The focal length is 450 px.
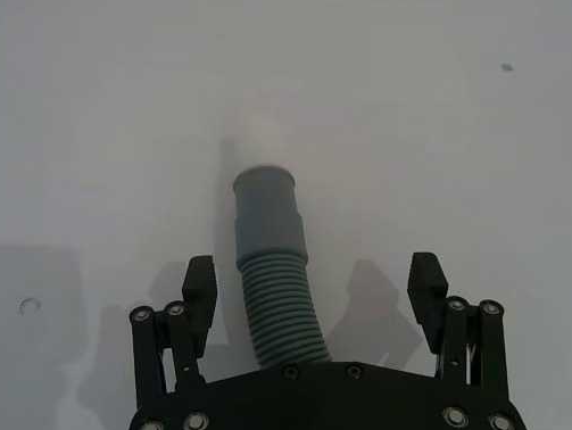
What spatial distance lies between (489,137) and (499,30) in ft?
0.289

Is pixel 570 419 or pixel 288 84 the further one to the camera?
pixel 288 84

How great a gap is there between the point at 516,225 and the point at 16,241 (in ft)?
0.764

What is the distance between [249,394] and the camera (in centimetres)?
11.2

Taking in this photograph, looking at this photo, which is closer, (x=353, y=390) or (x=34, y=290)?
(x=353, y=390)

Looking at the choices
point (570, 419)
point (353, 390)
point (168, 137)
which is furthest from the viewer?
point (168, 137)

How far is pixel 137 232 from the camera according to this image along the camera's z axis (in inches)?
8.24

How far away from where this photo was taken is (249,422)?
0.105 metres

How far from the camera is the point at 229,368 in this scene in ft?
0.599

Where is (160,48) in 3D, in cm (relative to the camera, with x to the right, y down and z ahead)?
(-7.2, -9.7, 26.1)

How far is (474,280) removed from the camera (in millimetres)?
195

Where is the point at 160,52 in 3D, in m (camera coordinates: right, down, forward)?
(-0.072, -0.094, 0.260)

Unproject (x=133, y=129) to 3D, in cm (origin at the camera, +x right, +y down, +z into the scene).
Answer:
(-7.9, -4.5, 23.5)

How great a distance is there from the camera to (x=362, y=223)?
202 millimetres

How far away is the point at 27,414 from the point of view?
175 mm

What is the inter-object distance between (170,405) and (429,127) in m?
0.182

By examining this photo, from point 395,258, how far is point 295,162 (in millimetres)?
65

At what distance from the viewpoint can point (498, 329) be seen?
0.138 metres

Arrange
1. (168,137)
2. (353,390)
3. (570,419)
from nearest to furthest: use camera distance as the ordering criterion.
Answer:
(353,390) < (570,419) < (168,137)

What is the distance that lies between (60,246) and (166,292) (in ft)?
0.178

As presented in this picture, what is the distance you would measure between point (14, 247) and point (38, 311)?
3.4cm

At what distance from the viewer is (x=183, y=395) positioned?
0.113 meters

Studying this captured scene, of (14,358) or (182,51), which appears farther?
(182,51)
